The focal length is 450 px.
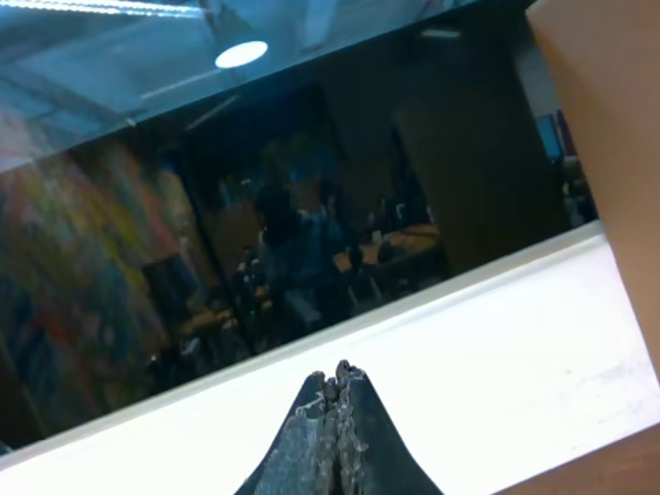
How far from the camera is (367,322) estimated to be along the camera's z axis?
2.481 ft

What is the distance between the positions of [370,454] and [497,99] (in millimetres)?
872

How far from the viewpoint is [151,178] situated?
850 mm

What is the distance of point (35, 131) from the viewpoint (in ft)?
2.891

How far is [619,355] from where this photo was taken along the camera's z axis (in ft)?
2.574

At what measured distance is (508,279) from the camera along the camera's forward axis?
0.762 metres

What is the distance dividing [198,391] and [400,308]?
363 mm

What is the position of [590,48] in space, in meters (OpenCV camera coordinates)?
(0.363, -0.277, 0.617)

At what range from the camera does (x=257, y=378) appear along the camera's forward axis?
0.734 metres

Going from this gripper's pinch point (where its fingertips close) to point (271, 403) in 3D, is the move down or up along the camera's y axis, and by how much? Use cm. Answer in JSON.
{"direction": "down", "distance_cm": 22.3}

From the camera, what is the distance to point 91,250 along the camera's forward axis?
83.2cm

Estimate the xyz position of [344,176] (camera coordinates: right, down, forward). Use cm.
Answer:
(2.8, -13.8, 86.7)

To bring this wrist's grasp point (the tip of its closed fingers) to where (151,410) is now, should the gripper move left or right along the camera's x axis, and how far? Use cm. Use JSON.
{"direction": "left", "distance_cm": 29.2}

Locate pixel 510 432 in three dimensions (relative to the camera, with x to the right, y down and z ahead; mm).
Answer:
(315, 322, 776)

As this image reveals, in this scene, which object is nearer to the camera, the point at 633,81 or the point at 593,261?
the point at 633,81

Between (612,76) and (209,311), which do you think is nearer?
(612,76)

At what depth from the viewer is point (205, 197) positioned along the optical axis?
857 mm

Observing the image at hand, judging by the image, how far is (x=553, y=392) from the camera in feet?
2.556

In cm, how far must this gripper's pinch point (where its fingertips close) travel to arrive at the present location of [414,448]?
74.7

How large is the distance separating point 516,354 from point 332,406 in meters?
0.776

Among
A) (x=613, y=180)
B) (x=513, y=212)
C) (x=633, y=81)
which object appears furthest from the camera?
(x=513, y=212)

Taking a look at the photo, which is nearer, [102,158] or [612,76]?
[612,76]

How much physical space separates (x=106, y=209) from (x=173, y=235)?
13.4 cm

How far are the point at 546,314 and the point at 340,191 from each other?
1.409ft

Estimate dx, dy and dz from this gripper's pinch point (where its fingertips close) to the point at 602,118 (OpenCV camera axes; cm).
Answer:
(40.3, -22.4, 55.9)

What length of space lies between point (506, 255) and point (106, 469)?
0.784 meters

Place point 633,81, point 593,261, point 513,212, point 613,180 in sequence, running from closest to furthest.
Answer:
1. point 633,81
2. point 613,180
3. point 593,261
4. point 513,212
